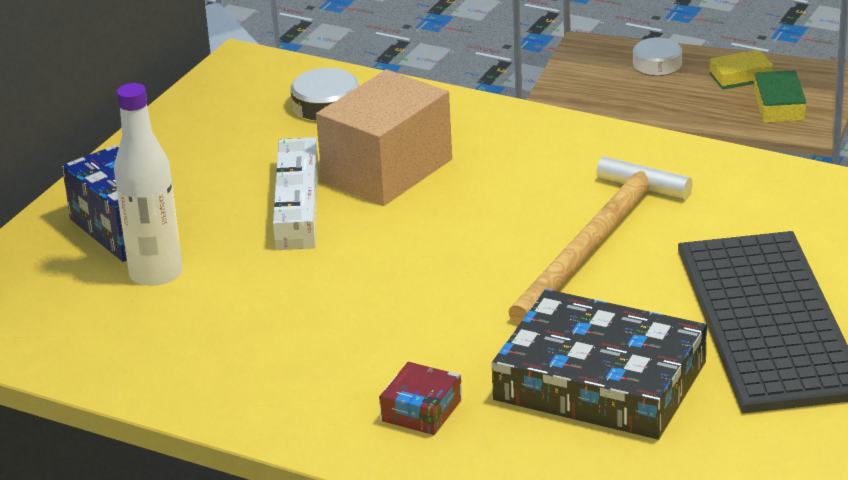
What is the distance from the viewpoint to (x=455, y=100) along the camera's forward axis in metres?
2.822

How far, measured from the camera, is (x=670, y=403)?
2.241m

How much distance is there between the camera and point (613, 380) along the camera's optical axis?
2.234 metres

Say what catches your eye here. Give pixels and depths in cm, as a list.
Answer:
- can (319,90): 278.8 cm
- keyboard (768,321): 236.1 cm

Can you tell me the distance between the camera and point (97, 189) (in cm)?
254.0

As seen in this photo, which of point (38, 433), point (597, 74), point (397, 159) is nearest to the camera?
point (397, 159)

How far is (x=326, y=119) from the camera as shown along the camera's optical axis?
261.5 centimetres

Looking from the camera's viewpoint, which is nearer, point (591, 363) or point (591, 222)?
point (591, 363)

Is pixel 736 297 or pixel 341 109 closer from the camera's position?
pixel 736 297

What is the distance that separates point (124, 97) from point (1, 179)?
0.342 meters

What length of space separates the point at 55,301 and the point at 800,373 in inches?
32.06

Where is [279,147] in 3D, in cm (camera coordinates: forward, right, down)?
(267.2, -17.1, -10.9)

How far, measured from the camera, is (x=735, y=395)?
2.278 metres

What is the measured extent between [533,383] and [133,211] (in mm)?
498

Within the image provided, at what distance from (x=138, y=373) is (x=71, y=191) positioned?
12.49 inches

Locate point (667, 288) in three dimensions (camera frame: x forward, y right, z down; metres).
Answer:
(2.451, 0.264, 0.053)

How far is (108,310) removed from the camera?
2.468m

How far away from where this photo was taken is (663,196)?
2.609 m
